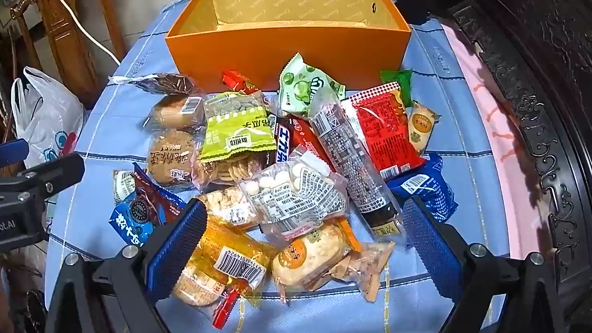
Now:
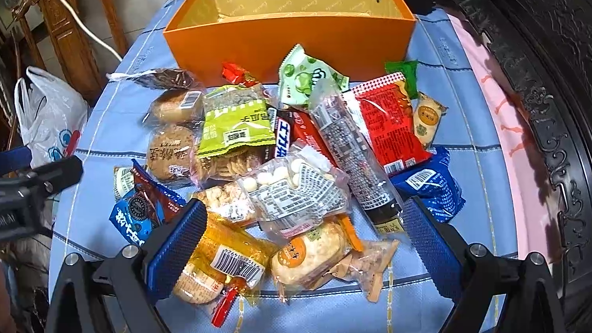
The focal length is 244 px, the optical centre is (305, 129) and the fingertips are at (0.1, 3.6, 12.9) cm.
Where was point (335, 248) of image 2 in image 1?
[335, 249]
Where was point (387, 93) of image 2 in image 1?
[384, 102]
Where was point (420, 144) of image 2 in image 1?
[414, 151]
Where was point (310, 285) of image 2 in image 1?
[310, 286]
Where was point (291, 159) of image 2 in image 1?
[293, 164]
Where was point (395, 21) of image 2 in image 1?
[391, 32]
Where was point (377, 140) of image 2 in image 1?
[374, 146]
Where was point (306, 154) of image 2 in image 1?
[306, 159]
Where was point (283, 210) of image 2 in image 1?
[285, 212]
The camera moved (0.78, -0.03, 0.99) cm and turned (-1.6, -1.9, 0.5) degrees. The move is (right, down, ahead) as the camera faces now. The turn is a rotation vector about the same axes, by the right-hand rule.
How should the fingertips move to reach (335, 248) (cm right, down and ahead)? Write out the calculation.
Same point in image 1: (335, 249)
Lens distortion: small
With the camera's turn undone = (335, 249) rotated by (1.6, 1.9, -0.5) degrees = (344, 241)
Disparity in x = 344 - 335 = 9 px, too small to triangulate
Depth by eye: about 18.3 cm
Right of the camera: about 2.5 cm
Down from the camera: about 9.8 cm
From the fingertips = (right, down, depth) - fingertips = (2.5, 9.8, 18.3) - (0.1, 3.6, 12.9) = (2.4, 6.2, 5.4) cm
Would the fingertips close on that exact spot? no
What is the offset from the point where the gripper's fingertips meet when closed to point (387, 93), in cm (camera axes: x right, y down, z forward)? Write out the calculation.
Same point in image 1: (384, 102)
Lens distortion: small
With the camera's turn undone = (384, 102) rotated by (1.6, 1.9, -0.5) degrees = (393, 94)
Disparity in x = 393 - 387 = 6 px, too small to triangulate
Depth by eye: about 24.2 cm
Right of the camera: about 8.6 cm
Down from the camera: about -3.7 cm
From the fingertips = (right, down, depth) - fingertips = (8.6, -3.7, 24.2) - (0.1, 3.6, 12.9) = (8.5, -7.3, 11.3) cm
Would the fingertips close on that exact spot? no
